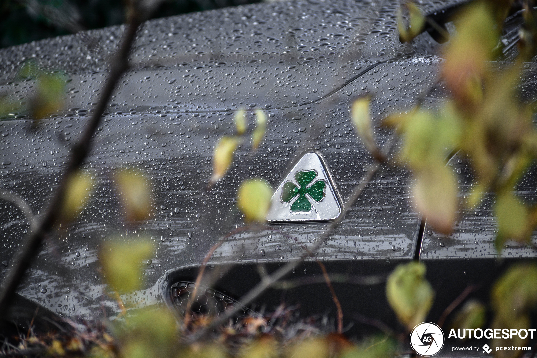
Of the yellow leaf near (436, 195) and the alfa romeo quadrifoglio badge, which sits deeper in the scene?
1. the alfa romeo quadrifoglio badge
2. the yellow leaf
1
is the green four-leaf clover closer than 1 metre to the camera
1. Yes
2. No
1
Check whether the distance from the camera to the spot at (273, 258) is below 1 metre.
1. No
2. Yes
2
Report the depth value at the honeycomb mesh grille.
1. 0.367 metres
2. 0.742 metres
2
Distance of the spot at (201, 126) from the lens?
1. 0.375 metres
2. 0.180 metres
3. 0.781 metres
3
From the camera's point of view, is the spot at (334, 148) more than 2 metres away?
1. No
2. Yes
1
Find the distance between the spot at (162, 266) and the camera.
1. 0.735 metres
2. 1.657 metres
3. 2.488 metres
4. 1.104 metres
1
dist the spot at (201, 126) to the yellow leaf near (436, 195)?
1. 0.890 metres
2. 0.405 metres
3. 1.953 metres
2
